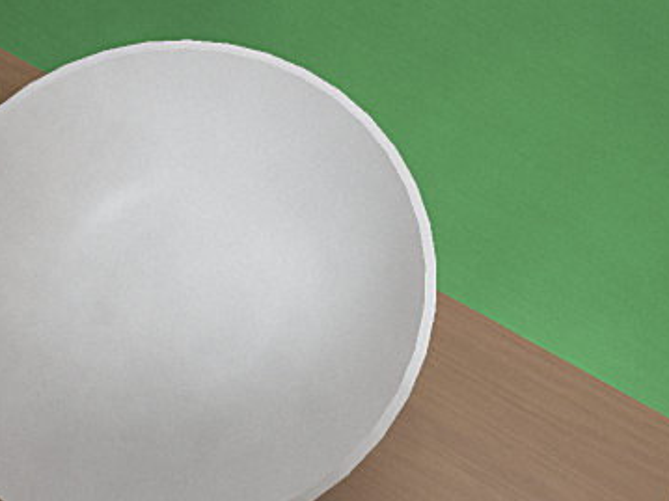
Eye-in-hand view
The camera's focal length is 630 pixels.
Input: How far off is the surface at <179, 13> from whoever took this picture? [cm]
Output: 24.8 centimetres
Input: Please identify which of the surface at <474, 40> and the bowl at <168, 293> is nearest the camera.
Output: the bowl at <168, 293>
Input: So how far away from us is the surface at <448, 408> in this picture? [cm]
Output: 20.4 centimetres
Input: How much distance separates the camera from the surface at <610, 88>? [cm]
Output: 25.3 centimetres
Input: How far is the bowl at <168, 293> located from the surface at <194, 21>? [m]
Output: 0.113 metres
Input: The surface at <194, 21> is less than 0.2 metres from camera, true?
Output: nope
